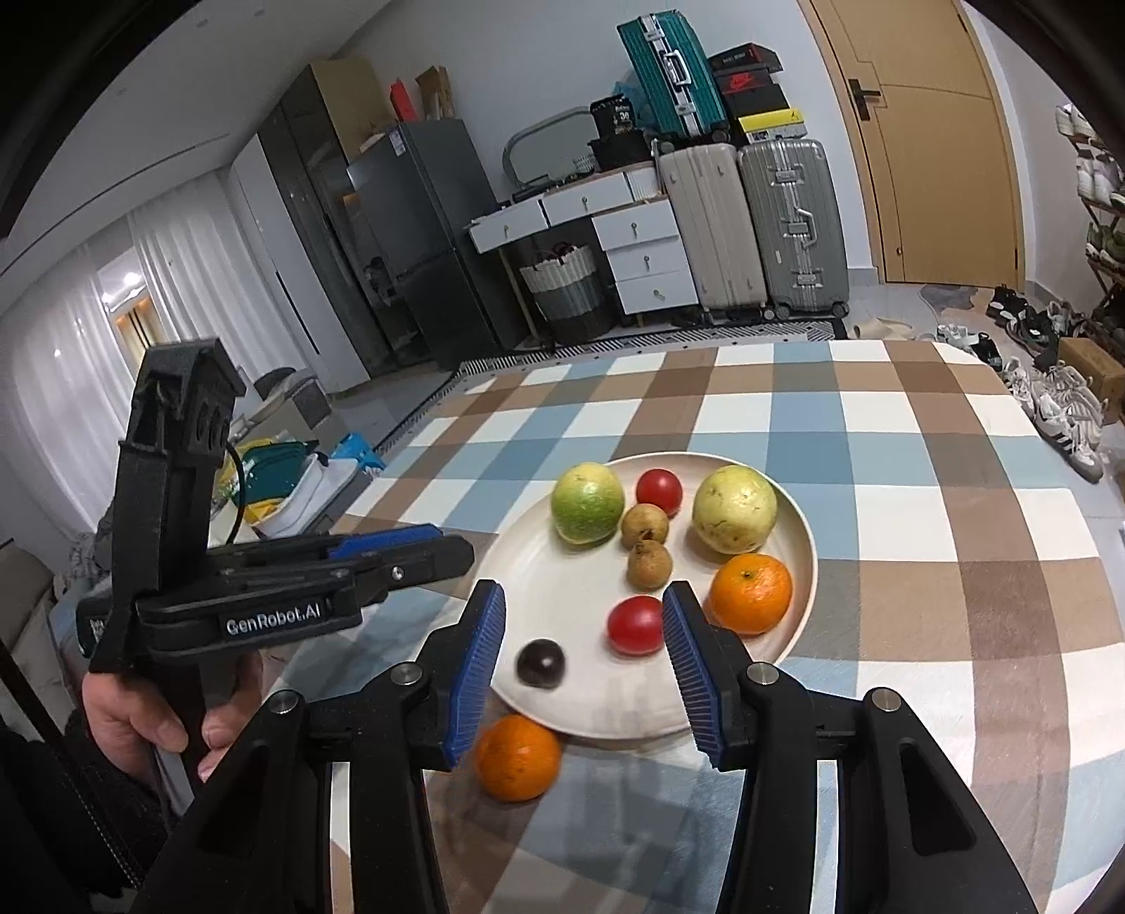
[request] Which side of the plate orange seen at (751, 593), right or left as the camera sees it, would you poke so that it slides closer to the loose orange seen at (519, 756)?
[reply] right
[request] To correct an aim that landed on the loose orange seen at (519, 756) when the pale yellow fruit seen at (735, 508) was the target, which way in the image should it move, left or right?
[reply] right
